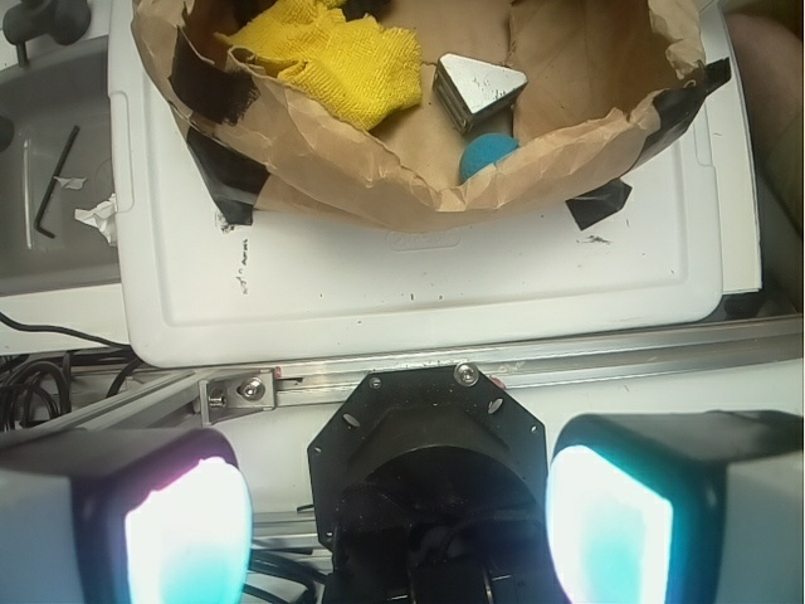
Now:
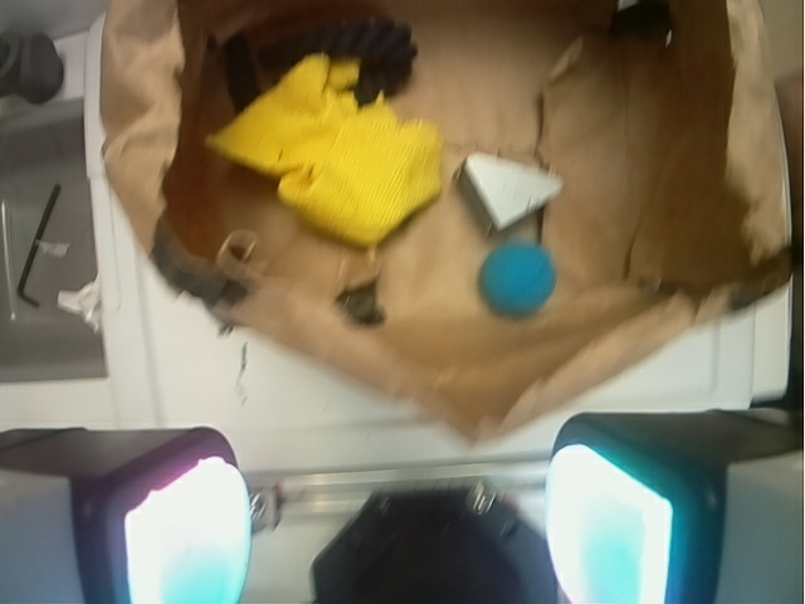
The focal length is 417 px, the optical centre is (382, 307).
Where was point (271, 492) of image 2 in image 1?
[269, 374]
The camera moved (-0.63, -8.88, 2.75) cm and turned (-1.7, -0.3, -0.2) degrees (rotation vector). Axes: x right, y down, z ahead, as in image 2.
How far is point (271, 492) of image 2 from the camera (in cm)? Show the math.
Match in image 1: (269, 374)
Lens distortion: small
Without the rotation = (269, 374) rotated by (1.7, 0.3, 0.2) degrees = (272, 361)
Disparity in y = 361 - 492 = -131 px
Pixels from centre = 361 - 307 = 54 px
Depth = (focal length * move down - pixels from centre * move ahead) / disparity = (417 * (-8.88) - 54 * 2.75) / (-131) = (-3702.96 - 148.5) / (-131) = -3851.46 / (-131) = 29.4 cm
